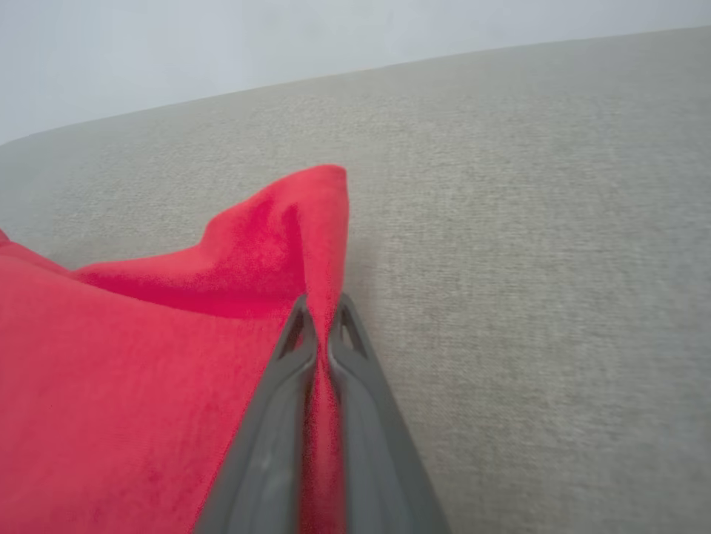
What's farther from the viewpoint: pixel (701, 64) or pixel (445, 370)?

Pixel (701, 64).

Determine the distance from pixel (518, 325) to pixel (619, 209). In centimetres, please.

7.0 centimeters.

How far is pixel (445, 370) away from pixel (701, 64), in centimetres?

25.7 centimeters.

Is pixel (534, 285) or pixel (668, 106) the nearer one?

Pixel (534, 285).

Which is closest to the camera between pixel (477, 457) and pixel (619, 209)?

Pixel (477, 457).

